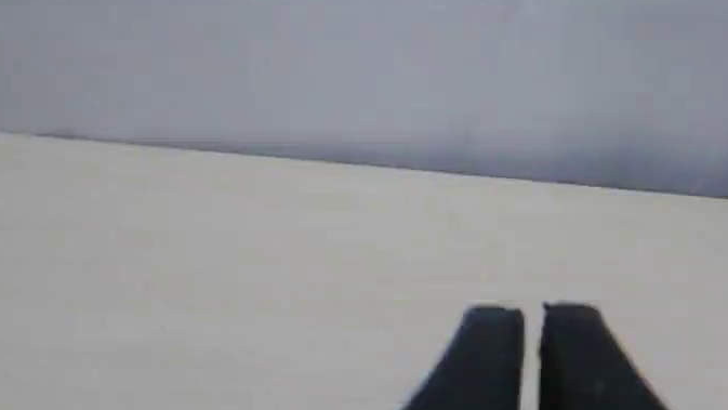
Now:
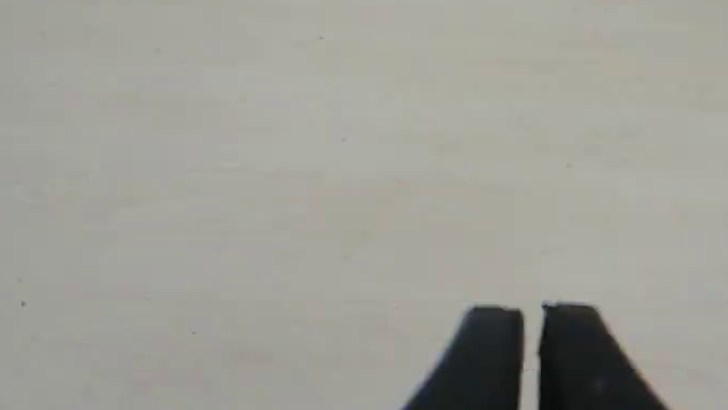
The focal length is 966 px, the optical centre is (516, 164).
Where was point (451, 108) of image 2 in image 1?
hidden
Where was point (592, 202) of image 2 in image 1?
out of view
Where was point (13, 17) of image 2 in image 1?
[33, 266]
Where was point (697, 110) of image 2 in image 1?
[697, 354]
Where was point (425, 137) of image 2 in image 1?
hidden
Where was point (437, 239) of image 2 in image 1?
out of view
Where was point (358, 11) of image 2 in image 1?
[366, 253]
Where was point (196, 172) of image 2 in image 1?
out of view
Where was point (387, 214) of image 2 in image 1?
out of view
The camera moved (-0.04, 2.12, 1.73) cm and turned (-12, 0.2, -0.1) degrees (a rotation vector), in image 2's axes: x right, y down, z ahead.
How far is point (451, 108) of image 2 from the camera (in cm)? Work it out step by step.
In image 1: hidden, so can't triangulate
Depth by eye ≈ 50.4 cm
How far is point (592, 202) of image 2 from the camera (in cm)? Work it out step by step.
In image 1: out of view, so can't triangulate
Depth by eye ≈ 45.4 cm
